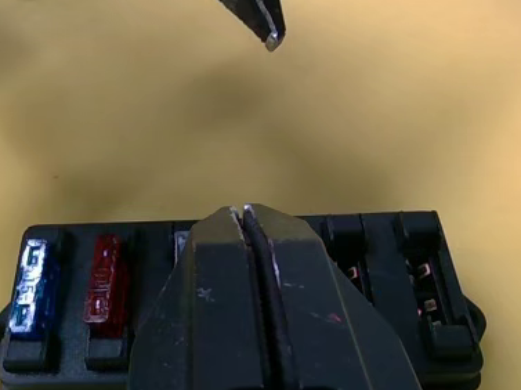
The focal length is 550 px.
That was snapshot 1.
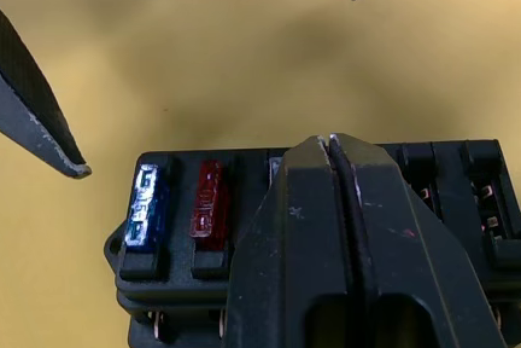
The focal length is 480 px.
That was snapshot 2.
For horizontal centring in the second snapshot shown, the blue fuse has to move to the right.
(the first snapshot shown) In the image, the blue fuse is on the left.
